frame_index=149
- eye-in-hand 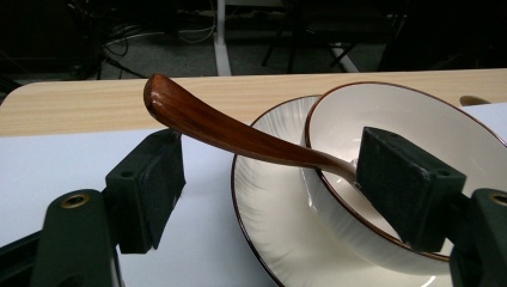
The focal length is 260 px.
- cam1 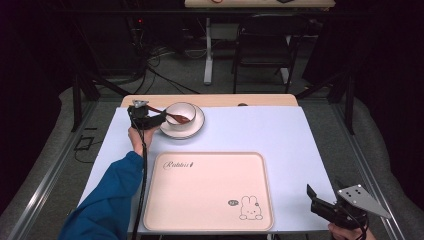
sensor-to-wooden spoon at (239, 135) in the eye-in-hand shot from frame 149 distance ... 8.6 cm
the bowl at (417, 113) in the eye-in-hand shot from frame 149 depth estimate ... 17.0 cm
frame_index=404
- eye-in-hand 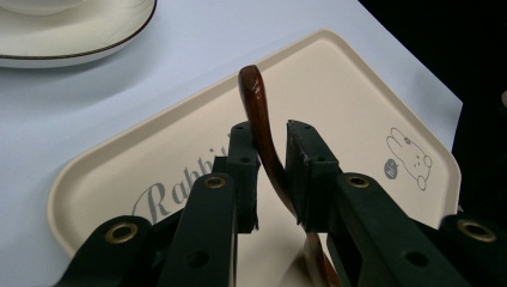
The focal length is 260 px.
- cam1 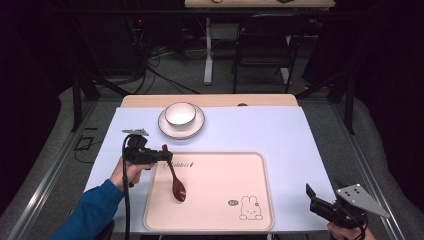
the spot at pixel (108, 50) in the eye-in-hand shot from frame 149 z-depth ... 140.2 cm
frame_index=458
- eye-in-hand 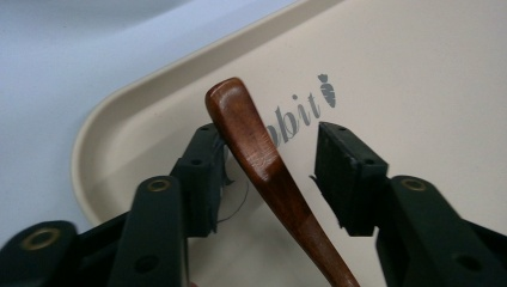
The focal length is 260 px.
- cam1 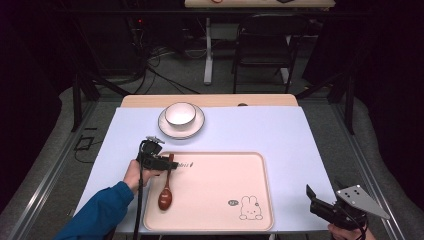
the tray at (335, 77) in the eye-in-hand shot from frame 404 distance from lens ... 32.9 cm
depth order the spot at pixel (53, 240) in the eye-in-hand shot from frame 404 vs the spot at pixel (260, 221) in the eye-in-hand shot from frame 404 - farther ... The spot at pixel (260, 221) in the eye-in-hand shot from frame 404
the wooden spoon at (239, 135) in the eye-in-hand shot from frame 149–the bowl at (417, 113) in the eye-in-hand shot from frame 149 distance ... 14.2 cm
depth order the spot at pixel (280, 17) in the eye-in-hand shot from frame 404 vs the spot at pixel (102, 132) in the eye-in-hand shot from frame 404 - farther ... The spot at pixel (280, 17) in the eye-in-hand shot from frame 404
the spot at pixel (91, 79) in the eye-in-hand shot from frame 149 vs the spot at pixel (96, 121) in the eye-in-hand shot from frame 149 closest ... The spot at pixel (96, 121) in the eye-in-hand shot from frame 149
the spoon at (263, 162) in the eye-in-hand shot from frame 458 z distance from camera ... 8.4 cm
